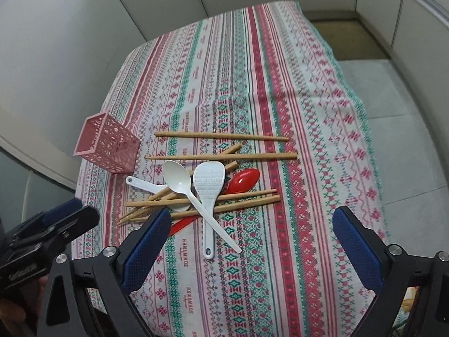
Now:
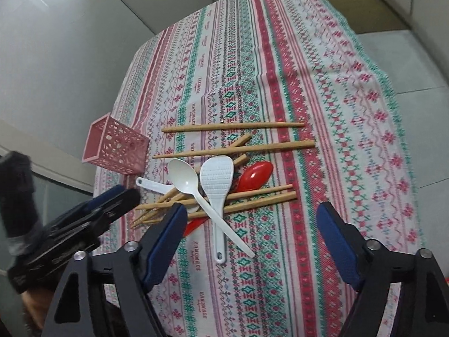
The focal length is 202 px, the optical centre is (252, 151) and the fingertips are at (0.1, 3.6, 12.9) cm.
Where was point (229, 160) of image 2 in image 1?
[220, 165]
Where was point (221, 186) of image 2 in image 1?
[213, 188]
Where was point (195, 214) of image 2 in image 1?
[186, 212]
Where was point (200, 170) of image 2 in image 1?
[193, 173]
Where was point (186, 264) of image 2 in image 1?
[173, 261]
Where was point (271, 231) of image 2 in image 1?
[256, 229]
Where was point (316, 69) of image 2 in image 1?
[301, 93]
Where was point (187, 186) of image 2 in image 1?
[181, 186]
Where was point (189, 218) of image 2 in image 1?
[179, 217]
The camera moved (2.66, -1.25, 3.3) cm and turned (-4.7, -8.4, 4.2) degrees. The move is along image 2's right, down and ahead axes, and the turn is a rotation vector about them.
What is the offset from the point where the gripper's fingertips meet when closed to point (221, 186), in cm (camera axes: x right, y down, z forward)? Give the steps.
Match in image 1: (213, 188)
Lens distortion: small
Corrected for the turn = (213, 188) rotated by (4.7, 8.4, -4.2) degrees = (245, 172)
Shift in x = 245 − 221 = 24 px
Pixels from centre = 245 − 252 = -7 px
Depth = (focal length × move right − pixels from centre × move ahead) / shift = (202 × 2.66 − (-7) × 3.3) / 24 = (537.32 − (-23.1)) / 24 = 560.42 / 24 = 23.4 cm
Right of the camera ≈ -3.7 cm
Down from the camera ≈ 4.2 cm
Offset = (right, down, depth) − fingertips = (-3.7, 4.2, 23.4) − (0.1, 3.6, 12.9) = (-3.8, 0.6, 10.5) cm
Is that point where the fingertips would close? no
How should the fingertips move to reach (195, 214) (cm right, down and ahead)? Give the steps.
Match in image 1: (186, 212)
Lens distortion: small
Corrected for the turn = (186, 212) rotated by (4.7, 8.4, -4.2) degrees = (222, 196)
Shift in x = 222 − 195 = 27 px
Pixels from centre = 222 − 252 = -30 px
Depth = (focal length × move right − pixels from centre × move ahead) / shift = (202 × 2.66 − (-30) × 3.3) / 27 = (537.32 − (-99)) / 27 = 636.32 / 27 = 23.6 cm
Right of the camera ≈ -7.1 cm
Down from the camera ≈ 7.8 cm
Offset = (right, down, depth) − fingertips = (-7.1, 7.8, 23.6) − (0.1, 3.6, 12.9) = (-7.2, 4.2, 10.7) cm
Is that point where the fingertips would close? no
